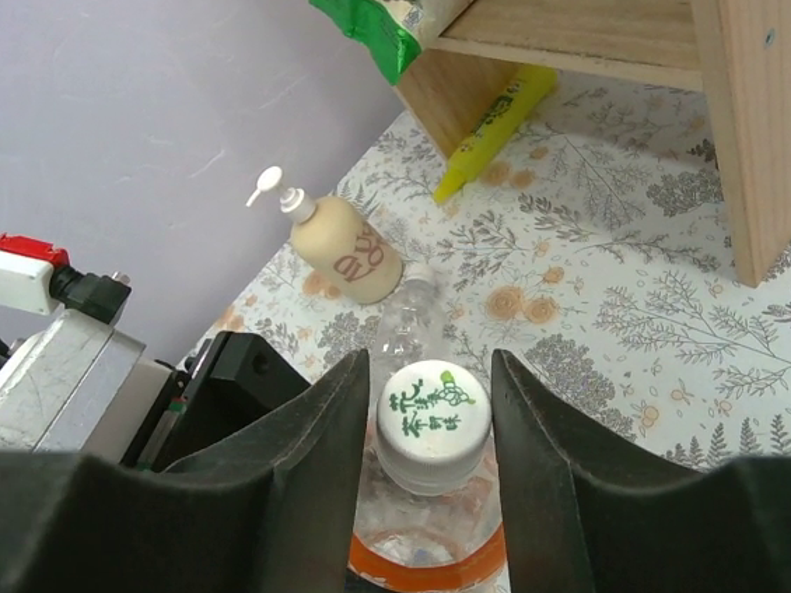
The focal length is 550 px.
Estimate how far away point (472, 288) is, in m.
0.578
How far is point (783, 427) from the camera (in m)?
0.375
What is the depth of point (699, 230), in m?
0.483
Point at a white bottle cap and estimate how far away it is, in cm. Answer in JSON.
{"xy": [436, 404], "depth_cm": 13.8}
